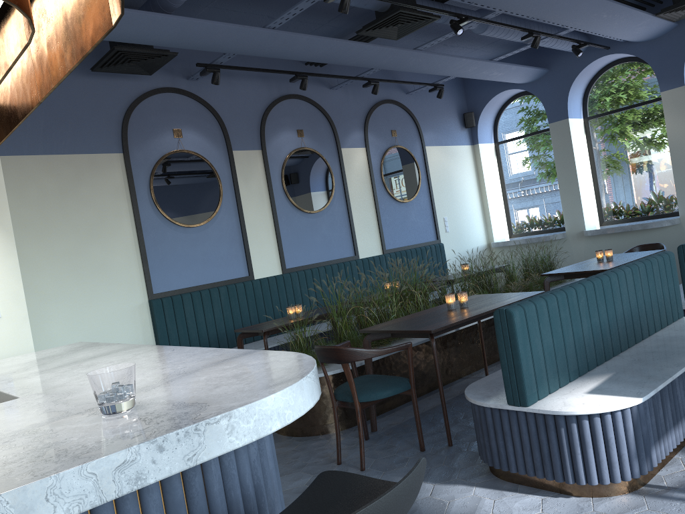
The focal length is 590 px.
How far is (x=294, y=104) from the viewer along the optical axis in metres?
7.62

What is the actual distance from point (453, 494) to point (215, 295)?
13.2 feet

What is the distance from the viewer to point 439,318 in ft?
14.1

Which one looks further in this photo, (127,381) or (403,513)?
(127,381)

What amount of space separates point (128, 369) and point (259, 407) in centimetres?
34

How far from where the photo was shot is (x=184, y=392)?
150 centimetres

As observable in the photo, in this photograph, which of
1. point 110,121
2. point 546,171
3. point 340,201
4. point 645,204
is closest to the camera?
point 110,121

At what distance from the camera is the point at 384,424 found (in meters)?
4.49

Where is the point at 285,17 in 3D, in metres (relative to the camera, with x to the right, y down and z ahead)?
(-0.51, -2.15, 5.33)

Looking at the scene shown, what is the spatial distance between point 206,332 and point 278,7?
3491 mm

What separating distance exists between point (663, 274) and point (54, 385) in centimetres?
395

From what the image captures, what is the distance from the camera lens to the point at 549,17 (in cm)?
625

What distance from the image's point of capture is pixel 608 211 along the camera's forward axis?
9082 mm

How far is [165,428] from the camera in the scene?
1.18 metres

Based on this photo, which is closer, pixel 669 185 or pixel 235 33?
pixel 235 33

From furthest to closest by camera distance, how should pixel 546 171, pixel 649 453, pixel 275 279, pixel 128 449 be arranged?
pixel 546 171 > pixel 275 279 > pixel 649 453 > pixel 128 449

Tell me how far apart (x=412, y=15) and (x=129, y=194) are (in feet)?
11.0

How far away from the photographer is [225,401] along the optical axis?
1326 mm

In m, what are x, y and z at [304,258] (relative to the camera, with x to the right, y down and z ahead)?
(-0.48, 0.01, 7.50)

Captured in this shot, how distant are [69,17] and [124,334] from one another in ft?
14.1

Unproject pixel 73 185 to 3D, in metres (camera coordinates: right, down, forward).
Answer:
(-2.59, -0.69, 5.73)

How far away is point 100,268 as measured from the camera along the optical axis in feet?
19.1

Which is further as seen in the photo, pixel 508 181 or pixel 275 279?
pixel 508 181
